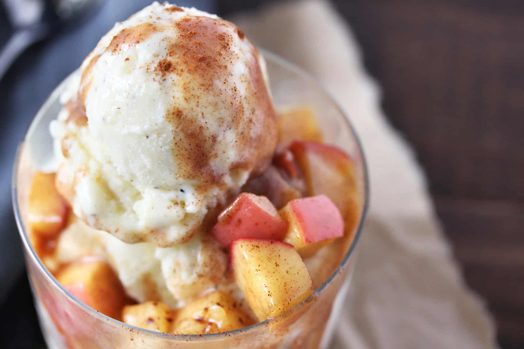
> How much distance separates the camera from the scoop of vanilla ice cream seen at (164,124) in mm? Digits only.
189
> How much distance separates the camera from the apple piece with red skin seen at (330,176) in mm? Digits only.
223
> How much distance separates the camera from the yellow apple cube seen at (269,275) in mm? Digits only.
187
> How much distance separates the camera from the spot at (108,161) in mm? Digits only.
198
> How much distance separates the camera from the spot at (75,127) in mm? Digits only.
201
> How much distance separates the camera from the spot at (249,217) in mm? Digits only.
194
